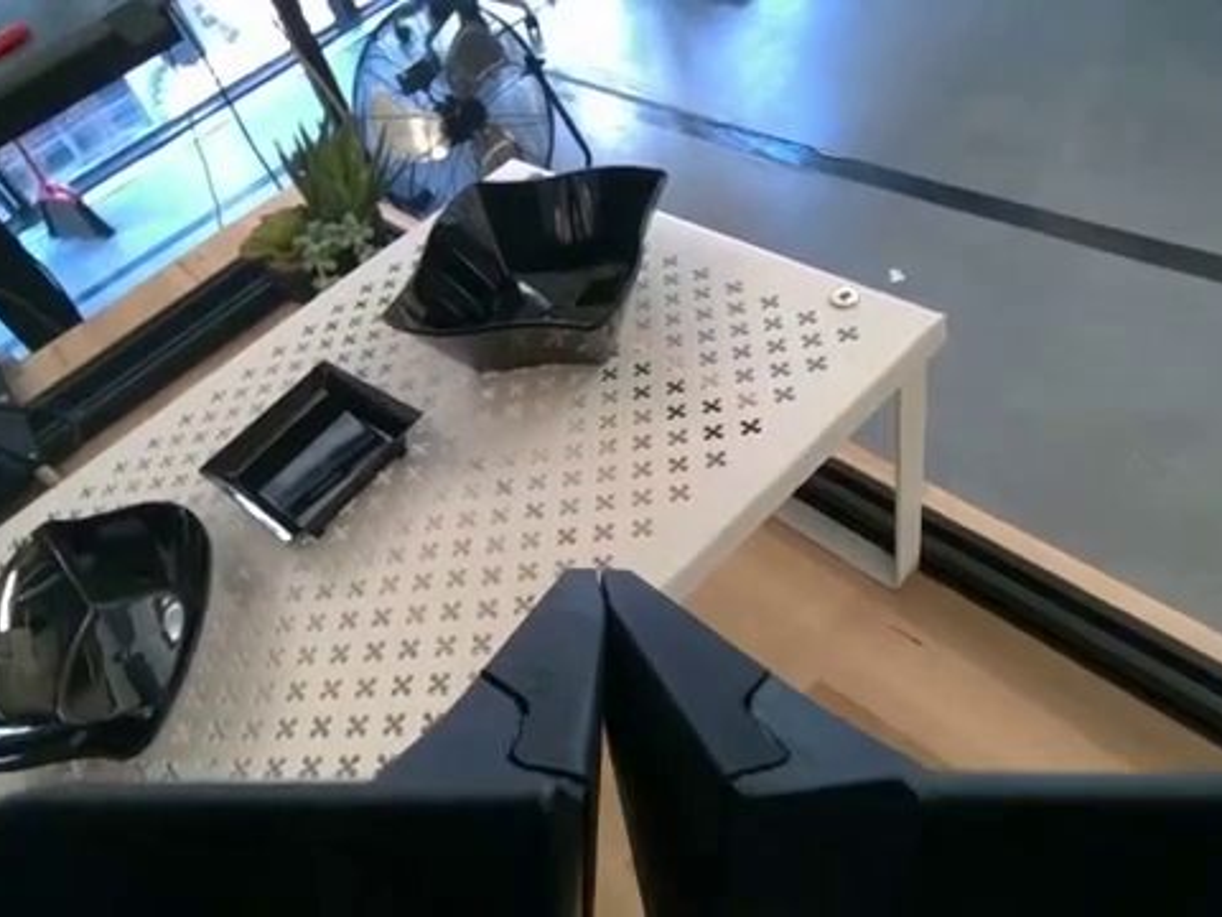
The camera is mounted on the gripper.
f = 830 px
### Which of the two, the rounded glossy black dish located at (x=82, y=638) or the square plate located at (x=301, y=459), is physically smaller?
The square plate

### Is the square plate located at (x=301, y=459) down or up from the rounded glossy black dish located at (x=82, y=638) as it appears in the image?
Up

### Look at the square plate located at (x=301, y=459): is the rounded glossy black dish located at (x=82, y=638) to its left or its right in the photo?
Left

